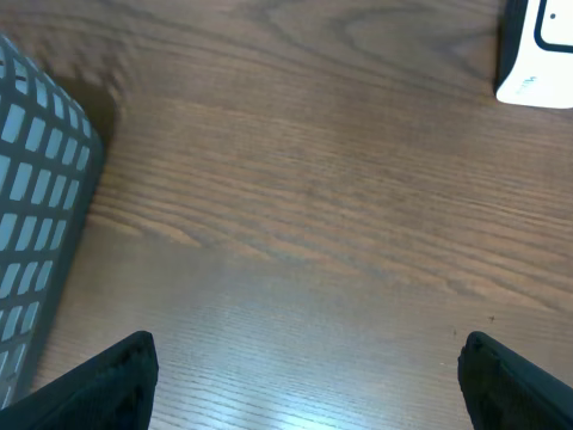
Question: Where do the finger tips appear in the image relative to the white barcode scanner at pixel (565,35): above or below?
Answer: below

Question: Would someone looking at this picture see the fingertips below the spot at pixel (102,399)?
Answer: no

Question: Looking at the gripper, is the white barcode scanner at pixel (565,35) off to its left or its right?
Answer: right

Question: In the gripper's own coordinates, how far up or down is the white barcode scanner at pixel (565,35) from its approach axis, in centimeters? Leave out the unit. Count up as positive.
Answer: 6.6

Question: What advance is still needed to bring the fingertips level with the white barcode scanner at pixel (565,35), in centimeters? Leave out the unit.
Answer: 29.3

